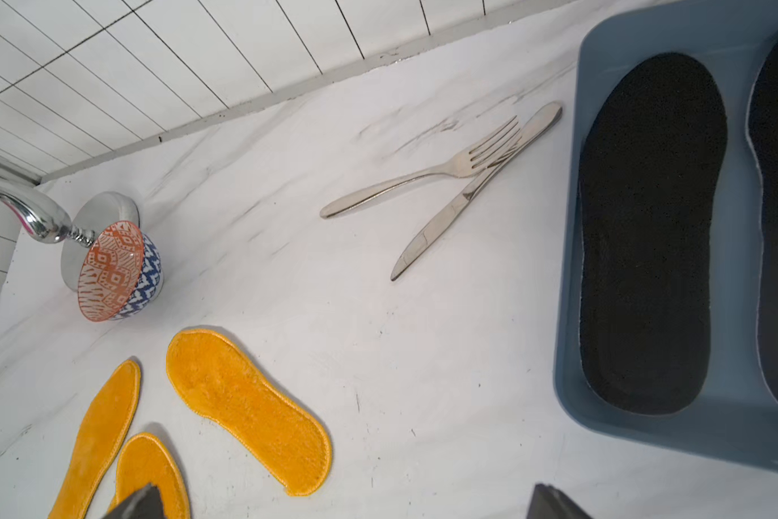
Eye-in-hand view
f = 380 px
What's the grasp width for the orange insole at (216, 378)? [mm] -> 60 mm
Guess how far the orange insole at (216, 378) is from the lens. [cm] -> 39.6 cm
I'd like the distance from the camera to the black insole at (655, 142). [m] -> 0.267 m
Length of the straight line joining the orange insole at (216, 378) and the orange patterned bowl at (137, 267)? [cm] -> 15.5 cm
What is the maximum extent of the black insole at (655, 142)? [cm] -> 24.0 cm
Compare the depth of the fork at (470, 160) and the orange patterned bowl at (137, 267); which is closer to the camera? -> the fork
